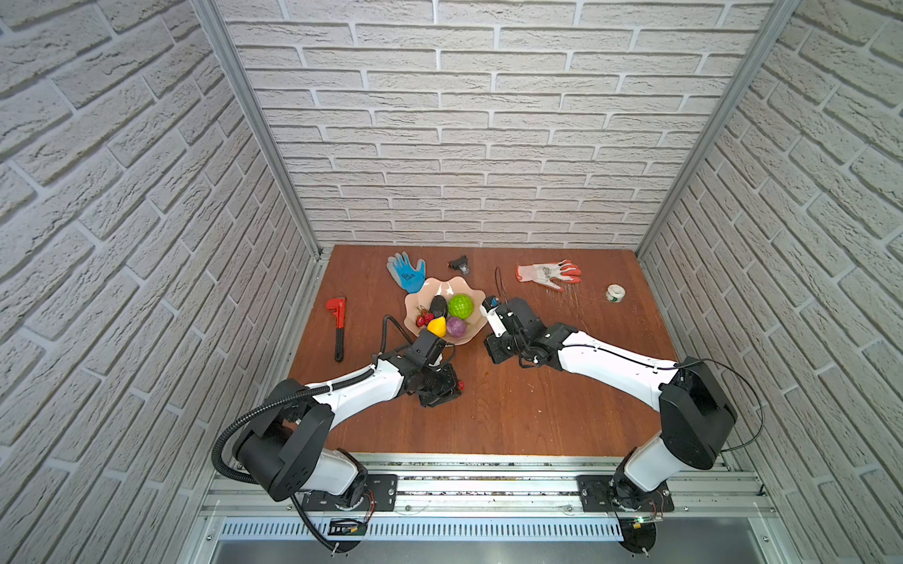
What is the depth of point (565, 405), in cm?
89.5
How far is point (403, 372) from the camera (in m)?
0.62
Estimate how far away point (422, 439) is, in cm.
83.2
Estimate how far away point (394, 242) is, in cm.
125.4
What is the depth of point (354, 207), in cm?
113.9
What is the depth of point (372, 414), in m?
0.87
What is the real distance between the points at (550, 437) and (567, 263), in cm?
59.7
